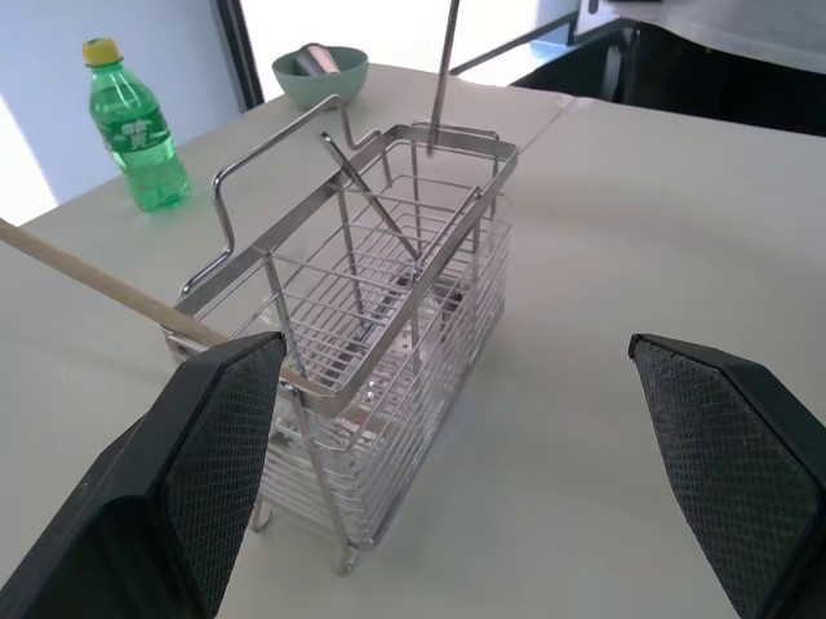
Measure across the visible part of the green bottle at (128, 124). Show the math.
Physical size ~ 6.4 cm
Edges: (103, 137), (159, 110)
Apparent size = sqrt((159 - 103)**2 + (137 - 110)**2) = 62 px
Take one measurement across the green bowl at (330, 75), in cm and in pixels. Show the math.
Physical size ~ 12.8 cm
Edges: (279, 81), (365, 72)
Apparent size = sqrt((365 - 279)**2 + (81 - 72)**2) = 86 px
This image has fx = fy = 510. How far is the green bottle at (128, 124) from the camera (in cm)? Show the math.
Distance = focal length * physical size / apparent size = 510 * 6.4 / 62 = 52.6 cm
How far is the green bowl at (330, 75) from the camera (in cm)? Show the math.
Distance = focal length * physical size / apparent size = 510 * 12.8 / 86 = 75.9 cm
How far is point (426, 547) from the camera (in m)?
0.274
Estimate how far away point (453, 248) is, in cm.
26.2
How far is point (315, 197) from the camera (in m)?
0.283
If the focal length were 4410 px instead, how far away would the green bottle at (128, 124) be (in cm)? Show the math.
Distance = focal length * physical size / apparent size = 4410 * 6.4 / 62 = 455.2 cm
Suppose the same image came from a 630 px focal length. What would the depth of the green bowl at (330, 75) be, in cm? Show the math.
Distance = focal length * physical size / apparent size = 630 * 12.8 / 86 = 93.8 cm
